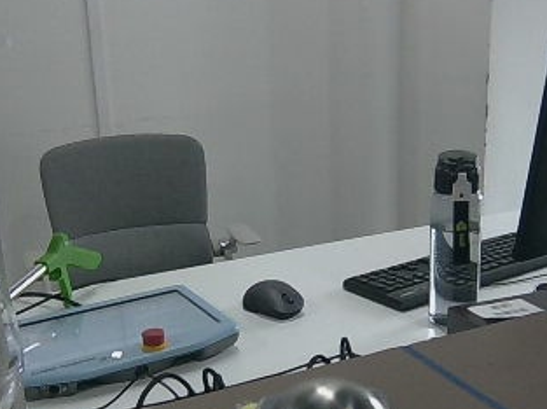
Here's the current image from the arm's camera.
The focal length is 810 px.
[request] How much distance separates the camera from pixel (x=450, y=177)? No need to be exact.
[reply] About 105 centimetres.
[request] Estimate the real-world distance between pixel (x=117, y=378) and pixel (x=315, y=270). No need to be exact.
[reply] About 47 centimetres.
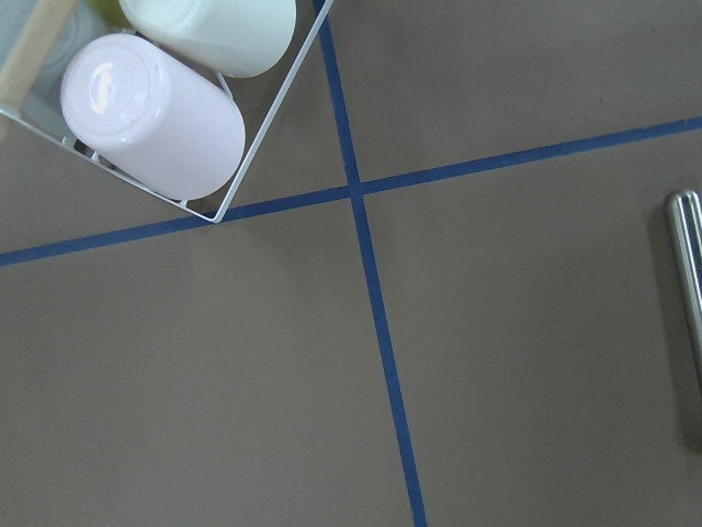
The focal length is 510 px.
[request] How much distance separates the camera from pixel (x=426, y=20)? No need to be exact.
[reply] About 42 centimetres.
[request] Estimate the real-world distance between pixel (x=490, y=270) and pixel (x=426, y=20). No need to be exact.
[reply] About 21 centimetres.
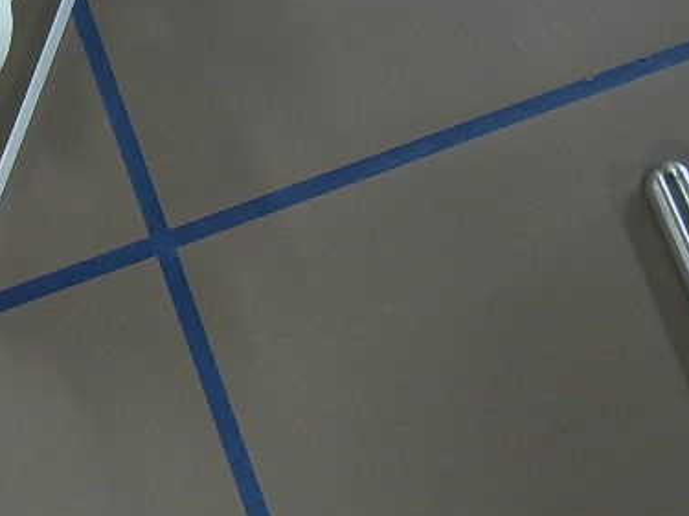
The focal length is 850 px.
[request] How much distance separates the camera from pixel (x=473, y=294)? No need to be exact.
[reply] About 43 centimetres.
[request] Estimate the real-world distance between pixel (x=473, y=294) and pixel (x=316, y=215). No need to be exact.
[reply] About 9 centimetres.
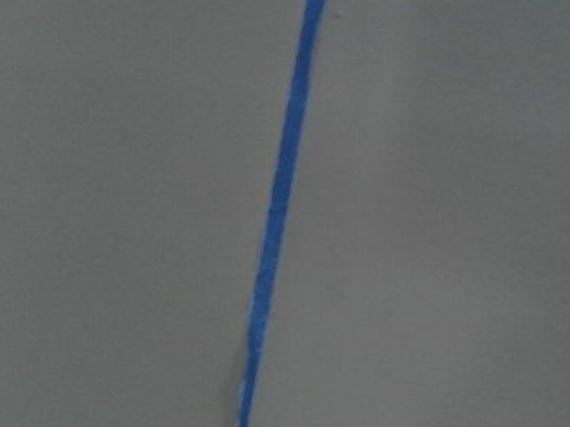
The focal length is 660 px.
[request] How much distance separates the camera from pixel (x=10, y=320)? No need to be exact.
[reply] About 37 centimetres.
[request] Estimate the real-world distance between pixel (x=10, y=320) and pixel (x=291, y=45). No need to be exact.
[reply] About 21 centimetres.
